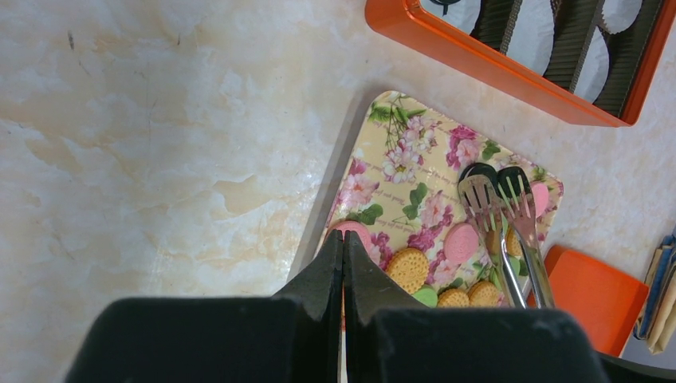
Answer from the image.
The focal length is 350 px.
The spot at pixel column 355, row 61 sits 27.3 cm from the camera.
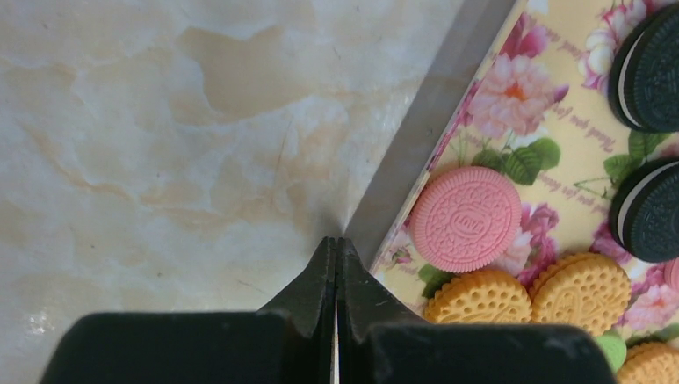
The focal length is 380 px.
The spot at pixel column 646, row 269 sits 18.4 cm from the camera.
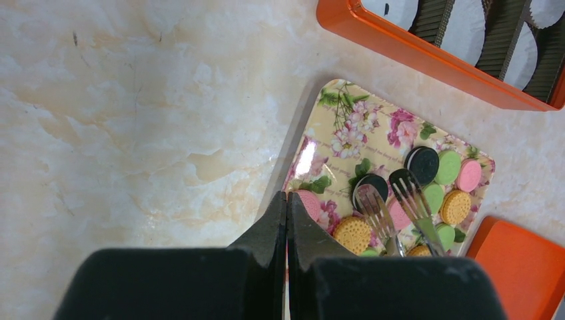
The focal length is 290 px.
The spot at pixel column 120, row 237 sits 24.3 cm from the camera.
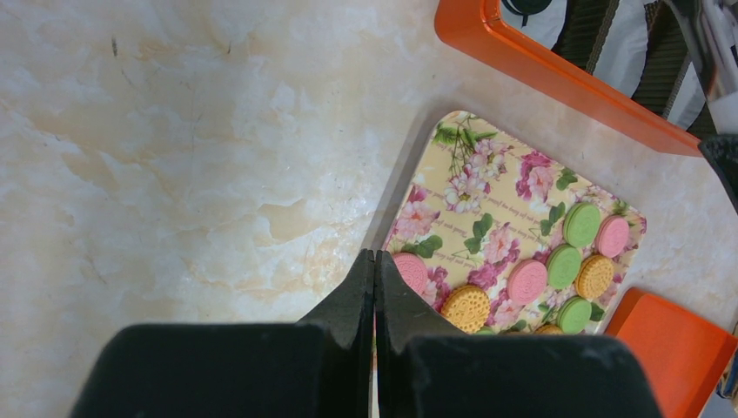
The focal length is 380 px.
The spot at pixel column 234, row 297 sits 25.4 cm from the camera.
